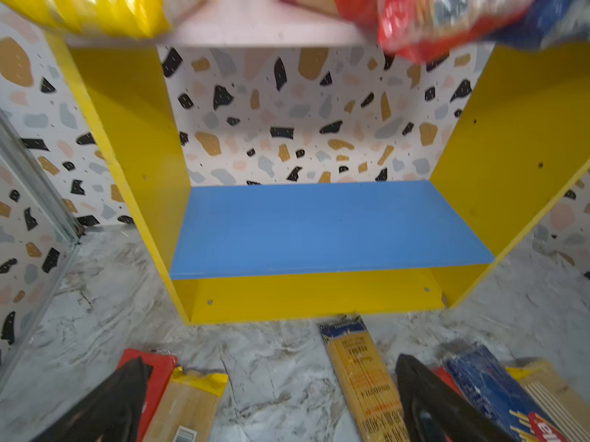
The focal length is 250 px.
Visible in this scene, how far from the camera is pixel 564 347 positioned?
470 mm

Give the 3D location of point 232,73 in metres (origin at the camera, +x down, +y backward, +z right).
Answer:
(-0.253, -0.460, -0.118)

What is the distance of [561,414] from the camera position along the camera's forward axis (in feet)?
1.19

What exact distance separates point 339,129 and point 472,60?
0.27 m

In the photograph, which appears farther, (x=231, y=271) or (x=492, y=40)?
(x=231, y=271)

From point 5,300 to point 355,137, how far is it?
0.77 meters

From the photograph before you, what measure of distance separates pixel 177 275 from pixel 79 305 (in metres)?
0.27

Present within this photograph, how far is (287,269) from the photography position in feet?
1.17

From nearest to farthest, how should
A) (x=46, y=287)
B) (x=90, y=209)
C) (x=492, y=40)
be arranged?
(x=492, y=40), (x=46, y=287), (x=90, y=209)

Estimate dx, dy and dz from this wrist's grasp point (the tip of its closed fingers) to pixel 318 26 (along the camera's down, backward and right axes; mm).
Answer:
(-182, -90, 25)

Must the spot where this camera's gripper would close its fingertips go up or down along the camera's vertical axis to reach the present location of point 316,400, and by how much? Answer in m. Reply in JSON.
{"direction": "down", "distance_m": 0.198}

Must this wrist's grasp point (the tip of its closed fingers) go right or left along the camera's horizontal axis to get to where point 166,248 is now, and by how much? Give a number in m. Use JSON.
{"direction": "left", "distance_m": 0.169}

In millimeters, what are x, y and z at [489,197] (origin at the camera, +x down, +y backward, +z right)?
(-32, -415, 298)

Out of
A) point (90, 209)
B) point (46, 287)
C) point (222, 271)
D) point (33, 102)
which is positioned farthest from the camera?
point (90, 209)

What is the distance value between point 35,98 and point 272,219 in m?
0.47

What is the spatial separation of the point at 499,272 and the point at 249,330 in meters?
0.55

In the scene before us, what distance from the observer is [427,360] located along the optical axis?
0.43 m

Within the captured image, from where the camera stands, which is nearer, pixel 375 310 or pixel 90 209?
pixel 375 310

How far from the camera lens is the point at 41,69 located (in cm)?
38.7

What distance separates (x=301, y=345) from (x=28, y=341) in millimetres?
487

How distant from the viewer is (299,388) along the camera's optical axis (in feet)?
1.23

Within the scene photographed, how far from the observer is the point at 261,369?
0.39 m

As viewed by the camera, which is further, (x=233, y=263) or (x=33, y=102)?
(x=33, y=102)

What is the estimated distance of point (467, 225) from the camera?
0.46 metres

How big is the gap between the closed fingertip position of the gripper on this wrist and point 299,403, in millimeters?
336

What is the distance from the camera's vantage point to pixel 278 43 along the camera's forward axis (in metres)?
0.18

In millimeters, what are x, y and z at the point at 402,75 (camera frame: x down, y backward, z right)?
(-268, -528, 210)
